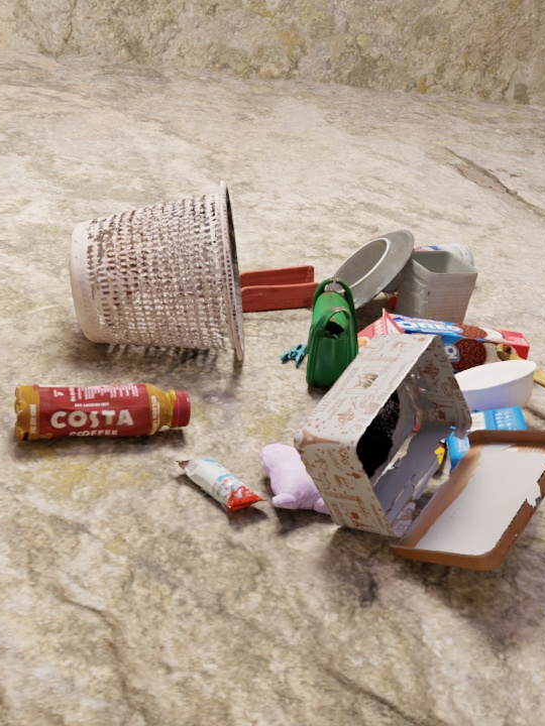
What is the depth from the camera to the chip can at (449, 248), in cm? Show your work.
Edge pixels: (385, 288), (473, 256)
Physical size across the line of sight ~ 15.5 cm
Size in the image = sqrt((473 - 385)**2 + (288 - 256)**2) = 94 px
Focal length ~ 930 px
Depth = focal length * physical size / size in the image = 930 * 15.5 / 94 = 153.4 cm
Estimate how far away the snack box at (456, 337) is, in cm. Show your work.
Edge pixels: (363, 331), (528, 357)
Physical size across the line of sight ~ 23.5 cm
Size in the image = sqrt((528 - 363)**2 + (357 - 331)**2) = 167 px
Depth = focal length * physical size / size in the image = 930 * 23.5 / 167 = 130.9 cm
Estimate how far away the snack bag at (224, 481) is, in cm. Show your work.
Edge pixels: (178, 461), (261, 500)
Physical size across the line of sight ~ 9.3 cm
Size in the image = sqrt((261 - 178)**2 + (500 - 461)**2) = 92 px
Depth = focal length * physical size / size in the image = 930 * 9.3 / 92 = 94.0 cm
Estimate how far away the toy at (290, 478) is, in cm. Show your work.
Edge pixels: (263, 448), (328, 512)
Physical size across the line of sight ~ 9.5 cm
Size in the image = sqrt((328 - 263)**2 + (512 - 448)**2) = 91 px
Depth = focal length * physical size / size in the image = 930 * 9.5 / 91 = 97.1 cm
